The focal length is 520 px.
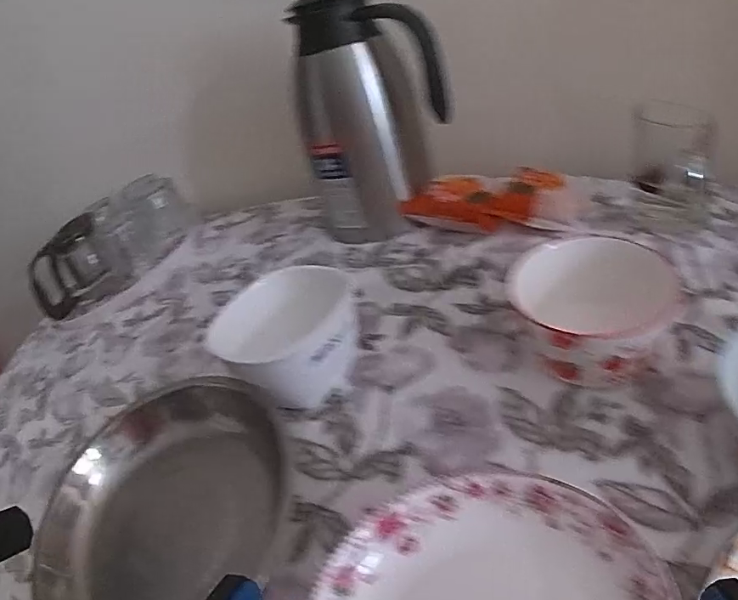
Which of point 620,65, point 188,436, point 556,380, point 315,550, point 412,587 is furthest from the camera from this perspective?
point 620,65

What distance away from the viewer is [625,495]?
0.819 feet

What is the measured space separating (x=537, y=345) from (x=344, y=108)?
0.312m

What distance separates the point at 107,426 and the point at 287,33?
51.0 centimetres

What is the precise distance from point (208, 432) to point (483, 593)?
25.4cm

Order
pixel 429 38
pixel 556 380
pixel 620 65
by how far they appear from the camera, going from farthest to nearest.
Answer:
pixel 620 65 > pixel 429 38 > pixel 556 380

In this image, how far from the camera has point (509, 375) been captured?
0.351 m

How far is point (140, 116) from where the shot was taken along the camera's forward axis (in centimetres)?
75.1

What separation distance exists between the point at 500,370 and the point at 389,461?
0.337ft

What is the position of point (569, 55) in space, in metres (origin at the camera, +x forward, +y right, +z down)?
(0.527, 0.207, -0.294)

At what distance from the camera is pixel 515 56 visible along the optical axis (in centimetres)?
55.0

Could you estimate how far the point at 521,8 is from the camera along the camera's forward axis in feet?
1.691

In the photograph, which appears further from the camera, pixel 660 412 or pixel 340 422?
pixel 340 422

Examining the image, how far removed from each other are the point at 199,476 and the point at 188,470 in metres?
0.014

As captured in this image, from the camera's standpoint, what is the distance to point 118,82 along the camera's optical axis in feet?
2.381

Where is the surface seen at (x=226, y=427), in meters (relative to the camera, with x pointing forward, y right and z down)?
(0.390, -0.113, 0.093)

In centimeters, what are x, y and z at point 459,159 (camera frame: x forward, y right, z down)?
(64.3, 10.6, -18.1)

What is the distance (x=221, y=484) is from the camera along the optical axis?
0.349 m

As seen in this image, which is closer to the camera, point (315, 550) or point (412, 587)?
point (412, 587)

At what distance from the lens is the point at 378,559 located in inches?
10.02

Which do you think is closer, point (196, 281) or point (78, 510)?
point (78, 510)

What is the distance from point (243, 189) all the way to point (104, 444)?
478 millimetres

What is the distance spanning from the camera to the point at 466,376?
36.2 cm
